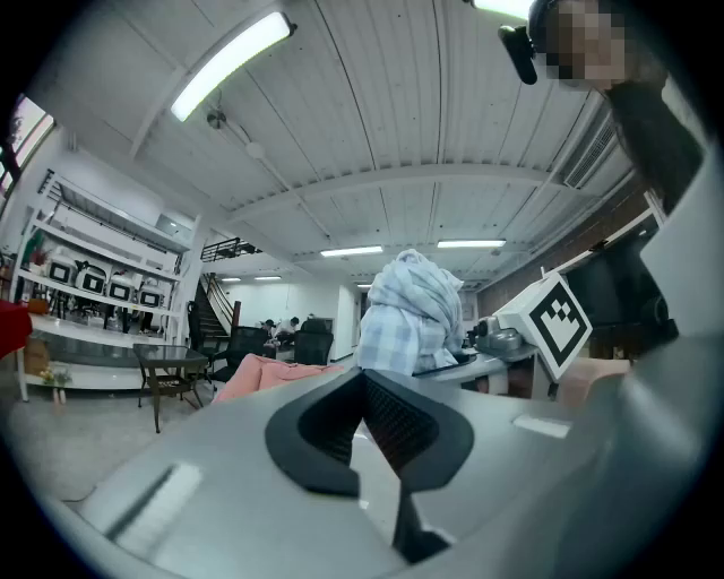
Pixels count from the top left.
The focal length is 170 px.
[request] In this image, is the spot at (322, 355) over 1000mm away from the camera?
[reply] yes
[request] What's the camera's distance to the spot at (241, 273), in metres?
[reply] 5.328m
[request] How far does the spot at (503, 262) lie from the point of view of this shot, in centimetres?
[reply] 404.9cm
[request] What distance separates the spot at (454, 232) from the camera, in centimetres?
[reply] 308.4cm
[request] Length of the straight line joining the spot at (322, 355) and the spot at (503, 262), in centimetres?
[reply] 520.7cm
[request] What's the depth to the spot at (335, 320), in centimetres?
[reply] 473.3cm
